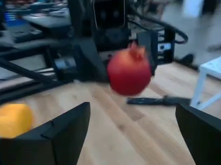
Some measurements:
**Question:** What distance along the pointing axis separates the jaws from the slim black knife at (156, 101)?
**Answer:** ~282 mm

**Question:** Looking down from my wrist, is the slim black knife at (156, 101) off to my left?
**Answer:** No

